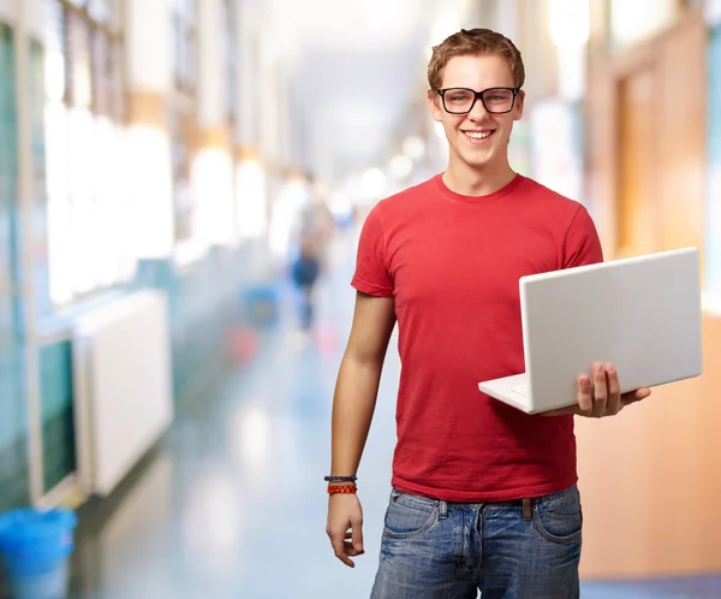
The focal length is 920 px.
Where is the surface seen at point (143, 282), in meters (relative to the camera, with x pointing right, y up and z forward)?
(-1.45, 0.12, 6.17)

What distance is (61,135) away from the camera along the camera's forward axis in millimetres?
4766

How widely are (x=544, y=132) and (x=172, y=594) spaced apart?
5014mm

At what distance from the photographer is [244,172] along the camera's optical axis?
41.0 ft

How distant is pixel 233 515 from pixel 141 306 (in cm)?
159

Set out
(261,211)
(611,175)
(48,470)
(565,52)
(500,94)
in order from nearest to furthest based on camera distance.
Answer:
(500,94) → (48,470) → (611,175) → (565,52) → (261,211)

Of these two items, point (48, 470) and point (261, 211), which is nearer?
point (48, 470)

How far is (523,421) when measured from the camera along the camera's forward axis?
1.40 m

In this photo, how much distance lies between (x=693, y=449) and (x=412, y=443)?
6.36 ft

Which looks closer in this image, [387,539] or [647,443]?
[387,539]

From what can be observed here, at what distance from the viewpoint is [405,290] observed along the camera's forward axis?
4.69 ft

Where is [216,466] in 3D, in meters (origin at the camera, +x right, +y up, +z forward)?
(-0.74, -0.86, 4.78)

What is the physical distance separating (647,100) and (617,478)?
3.11 m

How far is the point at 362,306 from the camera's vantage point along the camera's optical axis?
1534mm

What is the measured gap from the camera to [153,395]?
511cm

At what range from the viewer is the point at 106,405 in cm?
424

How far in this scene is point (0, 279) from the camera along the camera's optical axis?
3432 millimetres

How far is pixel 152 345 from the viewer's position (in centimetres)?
520

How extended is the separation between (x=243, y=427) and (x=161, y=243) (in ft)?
5.22

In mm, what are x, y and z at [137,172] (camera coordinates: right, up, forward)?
(-1461, 831, 6062)

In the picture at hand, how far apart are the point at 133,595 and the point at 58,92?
2.74m

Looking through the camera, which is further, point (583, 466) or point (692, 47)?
point (692, 47)

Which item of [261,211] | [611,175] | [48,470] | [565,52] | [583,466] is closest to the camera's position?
[583,466]
